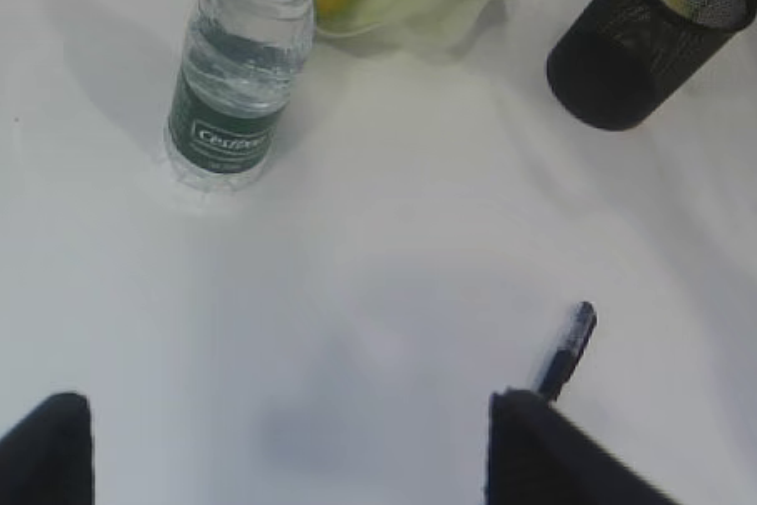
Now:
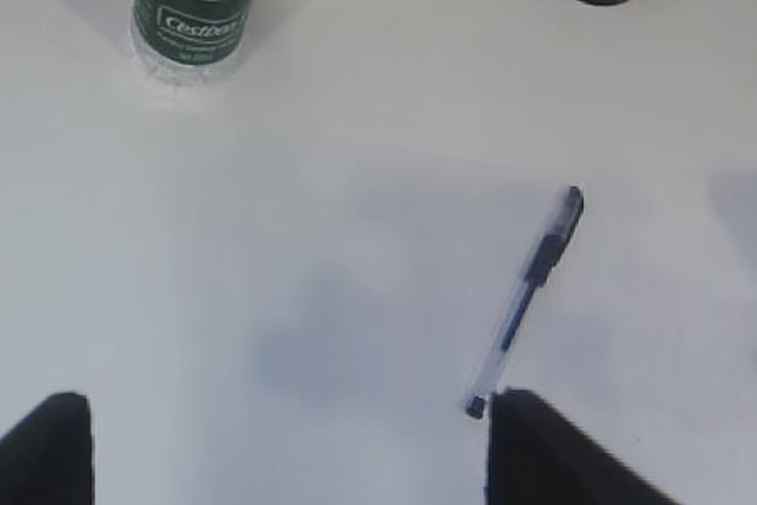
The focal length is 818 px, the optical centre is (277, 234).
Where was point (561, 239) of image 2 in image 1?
[572, 354]
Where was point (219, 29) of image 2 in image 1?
[248, 142]
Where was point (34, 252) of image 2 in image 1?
[60, 347]
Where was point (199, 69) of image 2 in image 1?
[226, 177]
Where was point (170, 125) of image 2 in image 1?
[197, 229]
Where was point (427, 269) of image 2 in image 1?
[441, 378]
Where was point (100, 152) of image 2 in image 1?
[129, 252]
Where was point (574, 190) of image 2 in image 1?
[586, 306]
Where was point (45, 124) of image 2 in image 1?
[78, 223]
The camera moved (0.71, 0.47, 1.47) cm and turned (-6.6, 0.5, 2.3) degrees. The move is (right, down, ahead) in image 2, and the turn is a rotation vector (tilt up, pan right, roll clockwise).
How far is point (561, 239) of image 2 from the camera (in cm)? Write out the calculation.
Same point in image 1: (572, 354)
Lens distortion: small
With the camera's turn undone = (572, 354) rotated by (6.6, -0.5, -2.3) degrees = (564, 247)
Shift in y = 247 - 239 = 8 px, too small to triangulate
Depth by eye ≈ 45.0 cm
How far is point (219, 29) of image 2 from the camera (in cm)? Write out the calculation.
Same point in image 1: (248, 142)
Lens distortion: small
With the camera's turn undone = (248, 142) rotated by (6.6, -0.5, -2.3) degrees = (235, 46)
Shift in y = 46 - 29 = 17 px
Pixels from centre = 46 - 234 = -188 px
Depth = (focal length * move down - pixels from centre * move ahead) / shift = (818 * 0.47 - (-188) * 1.47) / 17 = (384.46 - (-276.36)) / 17 = 660.82 / 17 = 38.9 cm
